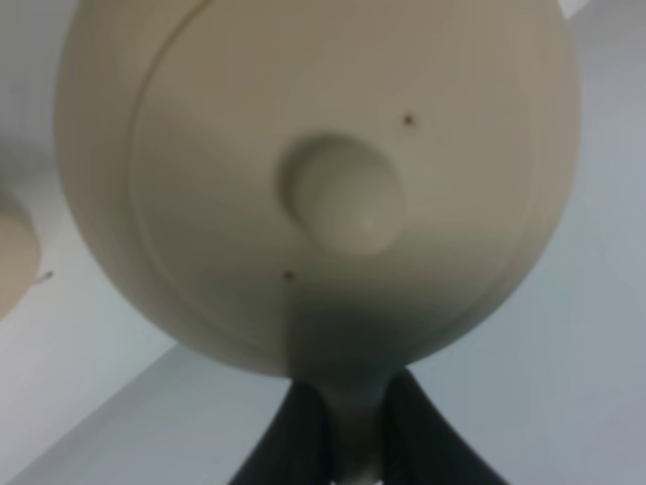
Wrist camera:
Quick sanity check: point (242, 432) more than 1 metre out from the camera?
nope

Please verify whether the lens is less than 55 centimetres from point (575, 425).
yep

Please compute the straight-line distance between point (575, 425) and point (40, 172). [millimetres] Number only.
360

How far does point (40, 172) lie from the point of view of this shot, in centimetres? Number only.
18.8

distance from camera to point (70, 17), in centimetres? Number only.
14.8

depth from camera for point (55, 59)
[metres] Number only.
0.156

